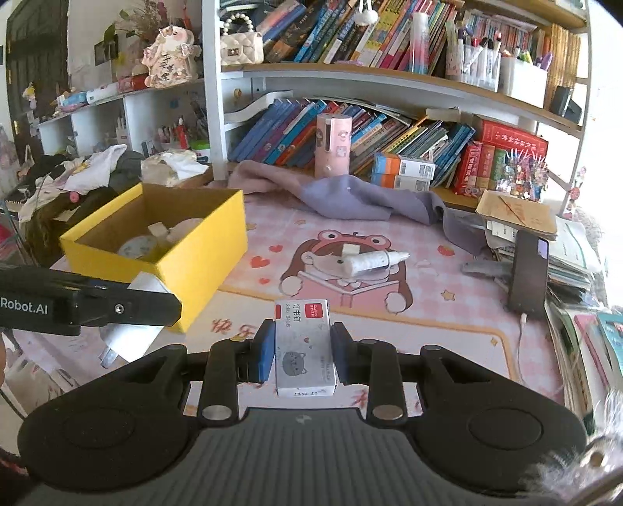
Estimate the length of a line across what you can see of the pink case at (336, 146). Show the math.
Real size ≈ 7.9 cm
Endpoints: (315, 145), (350, 147)
Size in the image = sqrt((350 - 315)^2 + (147 - 145)^2) = 35 px
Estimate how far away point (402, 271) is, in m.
0.472
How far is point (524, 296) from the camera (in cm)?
37.2
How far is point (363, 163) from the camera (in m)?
0.697
